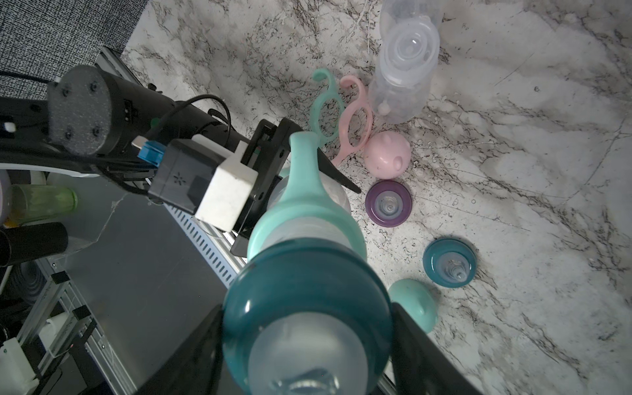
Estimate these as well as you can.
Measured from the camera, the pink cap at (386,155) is 0.298 metres away.
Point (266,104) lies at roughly 0.402 metres from the camera.
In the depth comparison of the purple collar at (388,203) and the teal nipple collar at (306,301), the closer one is the teal nipple collar.
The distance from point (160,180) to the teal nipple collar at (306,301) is 0.098 metres.
